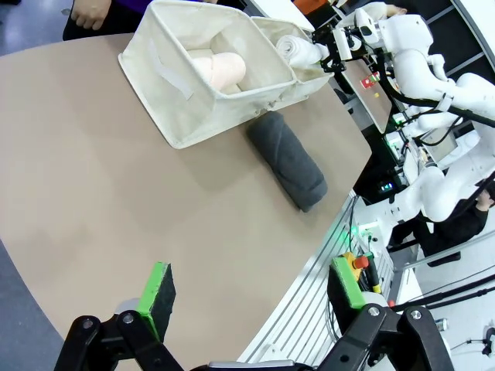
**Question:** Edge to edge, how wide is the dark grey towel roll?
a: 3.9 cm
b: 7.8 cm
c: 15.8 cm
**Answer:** b

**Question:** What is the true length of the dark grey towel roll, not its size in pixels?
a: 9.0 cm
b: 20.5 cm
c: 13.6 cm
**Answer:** b

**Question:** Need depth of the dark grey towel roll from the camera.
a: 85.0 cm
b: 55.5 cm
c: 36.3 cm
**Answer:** b

